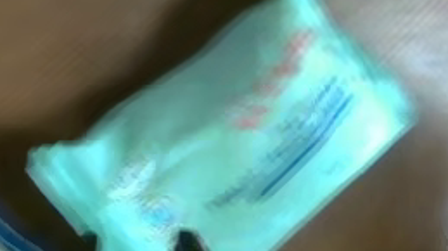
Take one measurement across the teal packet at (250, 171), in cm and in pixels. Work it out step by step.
Actual size ≈ 6.6 cm
Opposite edges: (167, 75), (298, 227)
Size in the image = √((298 - 167)² + (227 - 75)²) = 201 px
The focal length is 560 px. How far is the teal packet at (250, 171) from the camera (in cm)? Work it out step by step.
Distance from the camera = focal length · actual size / size in the image = 560 · 6.6 / 201 = 18.4 cm
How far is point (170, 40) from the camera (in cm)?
20.7
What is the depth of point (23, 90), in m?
0.19
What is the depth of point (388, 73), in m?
0.23
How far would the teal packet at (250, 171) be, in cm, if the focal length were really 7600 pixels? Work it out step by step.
Distance from the camera = focal length · actual size / size in the image = 7600 · 6.6 / 201 = 249.6 cm
